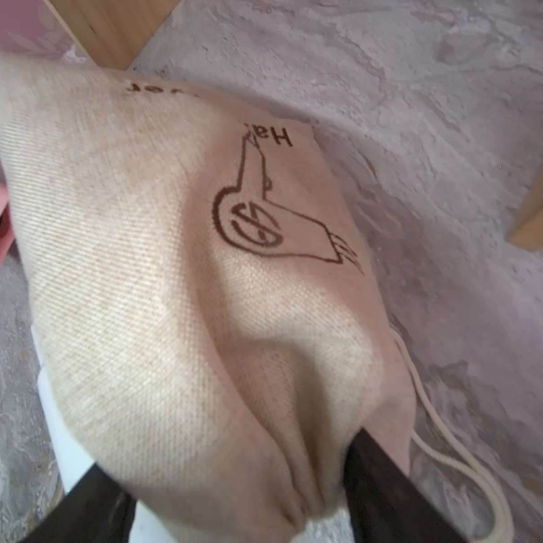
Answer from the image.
Give the lateral move that would center the gripper on the beige pouch at (178,282). Give it in cm. Answer: Left: 1.5 cm
Give the depth of the beige pouch at (178,282) relative to the camera. Give it in cm. Answer: Approx. 7.4 cm
